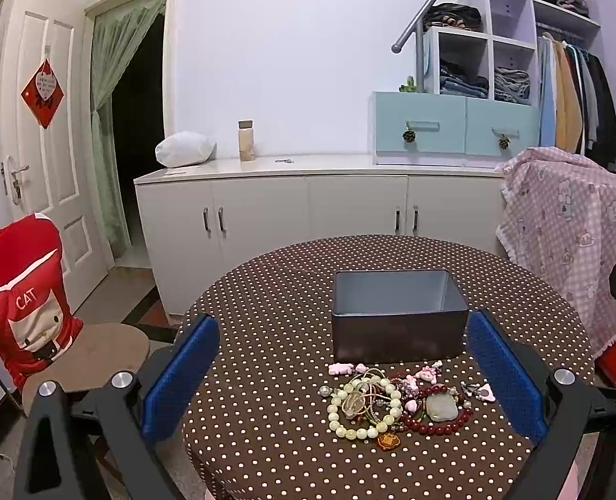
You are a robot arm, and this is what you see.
Q1. Find the real distance, not the image one, between the green curtain at column 104, row 68 and the long white cabinet at column 323, row 213. Roughly is fine.
A1. 198 centimeters.

Q2. how much deeper in the frame is point column 399, row 7 than point column 538, row 158
Roughly is fine.
A2. 23 centimeters.

Q3. What's the distance from my viewpoint to the long white cabinet at column 323, row 213? Roughly is fine.
A3. 115 centimeters.

Q4. camera-to-small jar at column 246, row 141 minus camera-to-point column 484, row 124? Roughly is fine.
A4. 39 centimeters.

Q5. Need the closer of the pink blanket at column 593, row 238 and the green curtain at column 104, row 68 to the camera.
A5. The pink blanket.

Q6. camera to point column 528, row 342 longer than camera to the white bag at column 186, row 149?
A6. No.

Q7. In the actual world, the white bag at column 186, row 149 is how far from the pink blanket at column 593, row 238? Roughly is fine.
A7. 167 centimeters.

